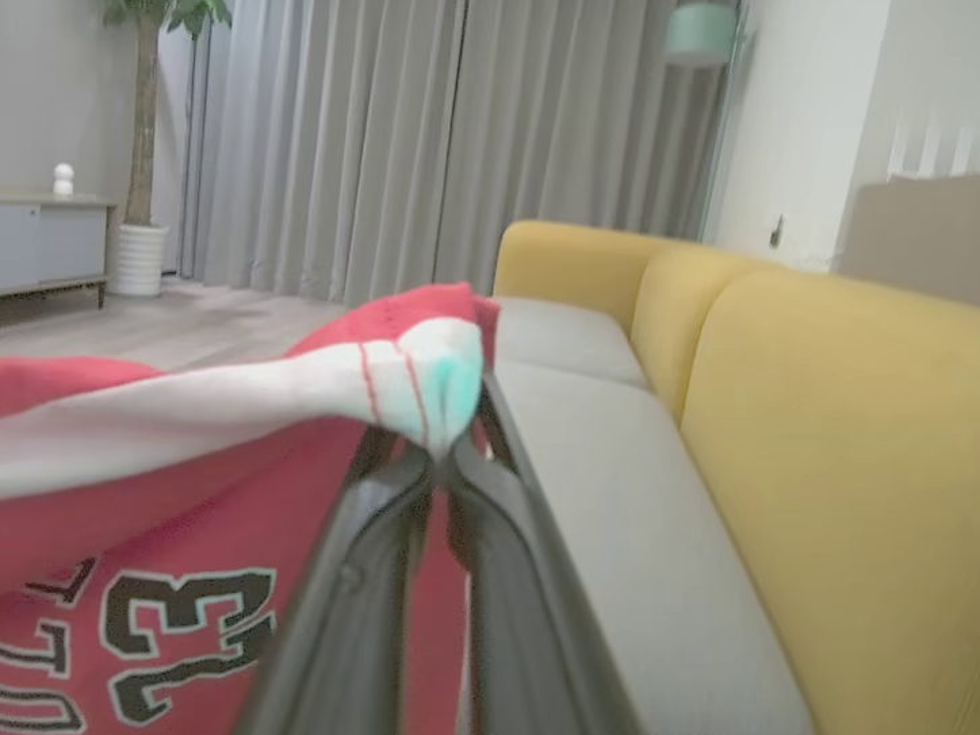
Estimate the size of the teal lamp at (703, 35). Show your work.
Real span: about 27.4 cm
Edge pixels: (666, 35), (735, 35)
Span in pixels = 735 - 666 = 69 px
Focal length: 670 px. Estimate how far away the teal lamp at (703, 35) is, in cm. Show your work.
Distance from the camera = focal length * real span / span in pixels = 670 * 27.4 / 69 = 266.1 cm
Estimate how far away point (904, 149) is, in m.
1.473
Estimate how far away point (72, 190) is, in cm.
298.5
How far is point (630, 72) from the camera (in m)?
3.336
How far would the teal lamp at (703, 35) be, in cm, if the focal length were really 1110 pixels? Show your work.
Distance from the camera = focal length * real span / span in pixels = 1110 * 27.4 / 69 = 440.8 cm
